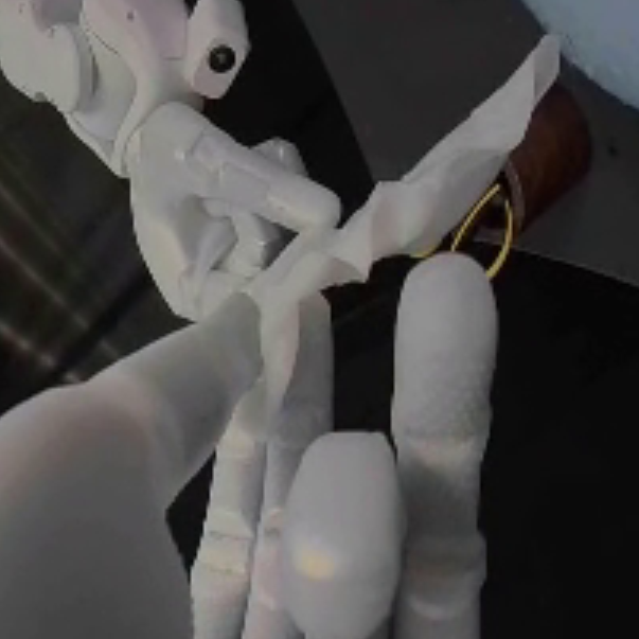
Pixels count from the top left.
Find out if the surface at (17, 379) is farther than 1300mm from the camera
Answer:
no
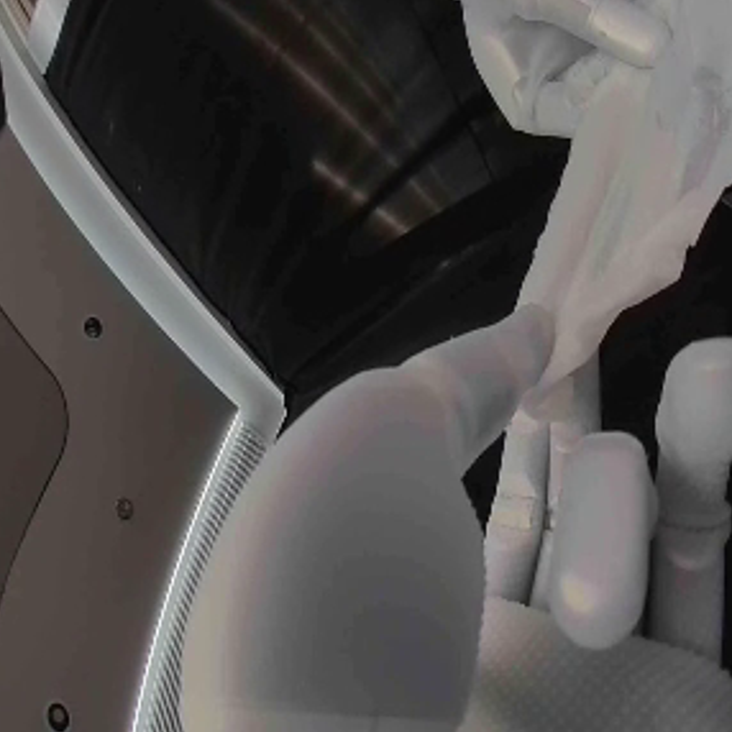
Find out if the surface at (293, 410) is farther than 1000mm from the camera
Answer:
yes
